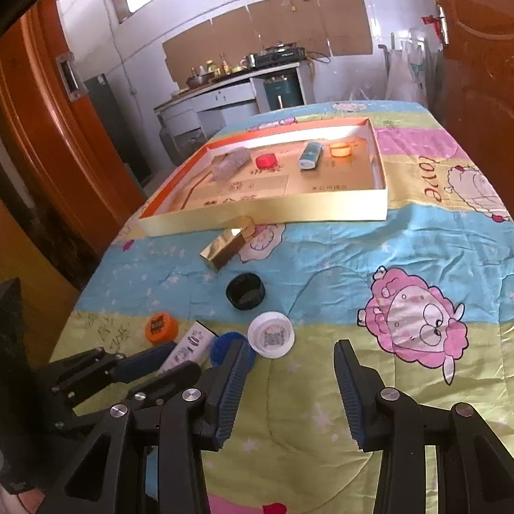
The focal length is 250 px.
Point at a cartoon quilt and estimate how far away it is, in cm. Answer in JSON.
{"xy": [413, 262], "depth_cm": 18.8}
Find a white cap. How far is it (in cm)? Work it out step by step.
Position in the image: (271, 334)
Edge pixels: (255, 351), (288, 318)
Size in pixels = sqrt((288 - 255)**2 + (351 - 318)**2) = 47 px
Actual size ~ 3.1 cm
Distance from the camera = focal length * actual size / size in pixels = 250 * 3.1 / 47 = 16.5 cm
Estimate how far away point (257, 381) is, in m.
0.158
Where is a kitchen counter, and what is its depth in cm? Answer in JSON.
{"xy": [232, 81], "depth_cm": 128.5}
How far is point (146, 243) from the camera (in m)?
0.299
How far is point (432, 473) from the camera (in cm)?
9.5
